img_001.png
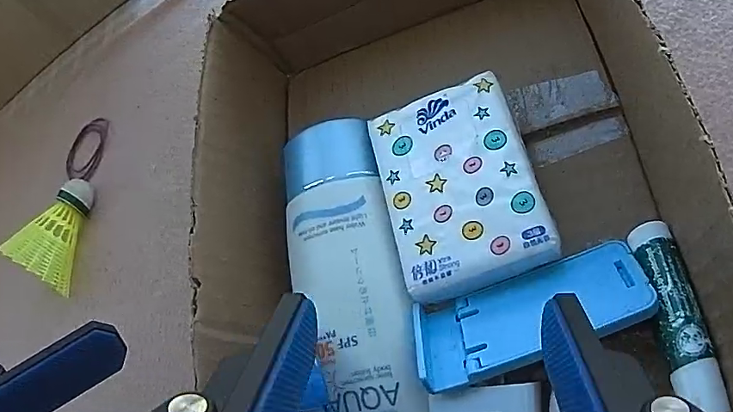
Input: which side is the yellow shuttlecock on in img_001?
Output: left
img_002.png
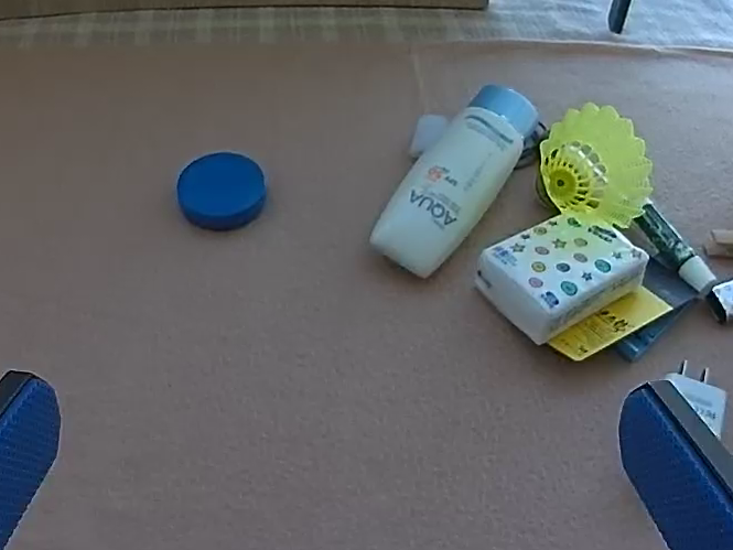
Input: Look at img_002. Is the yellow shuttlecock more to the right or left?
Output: right
